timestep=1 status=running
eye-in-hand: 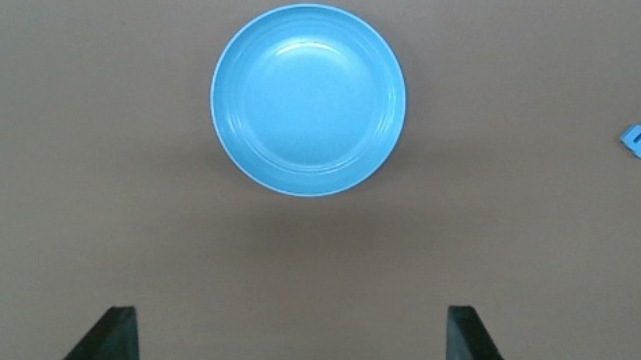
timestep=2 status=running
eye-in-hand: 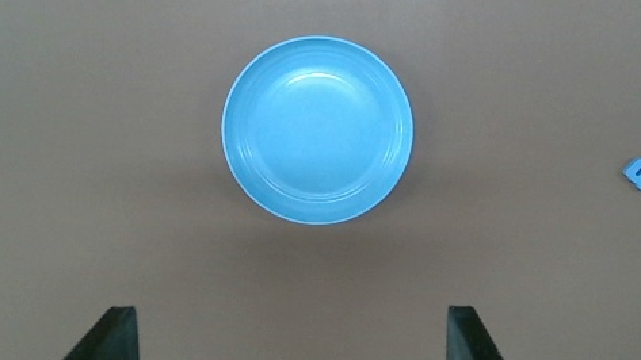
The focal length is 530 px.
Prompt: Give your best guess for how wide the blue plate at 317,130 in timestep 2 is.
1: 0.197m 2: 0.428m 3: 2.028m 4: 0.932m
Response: 1: 0.197m

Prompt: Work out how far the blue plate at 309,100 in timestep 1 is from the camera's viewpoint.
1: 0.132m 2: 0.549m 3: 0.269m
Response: 2: 0.549m

